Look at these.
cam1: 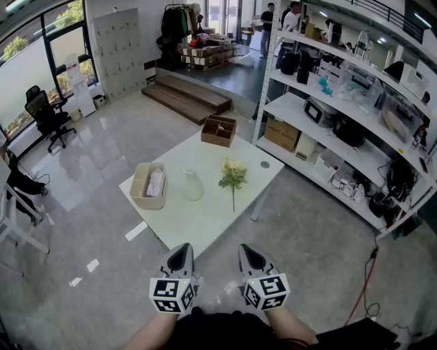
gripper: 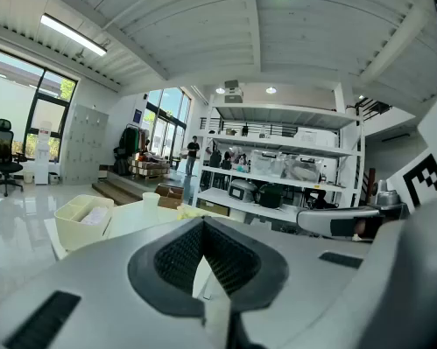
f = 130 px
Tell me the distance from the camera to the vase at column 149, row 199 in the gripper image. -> ~0.40 meters
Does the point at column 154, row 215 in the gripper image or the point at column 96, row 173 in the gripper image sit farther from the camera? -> the point at column 96, row 173 in the gripper image
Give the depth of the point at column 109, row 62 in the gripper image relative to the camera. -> ~1.61 meters
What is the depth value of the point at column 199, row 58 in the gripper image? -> ~1.79 meters
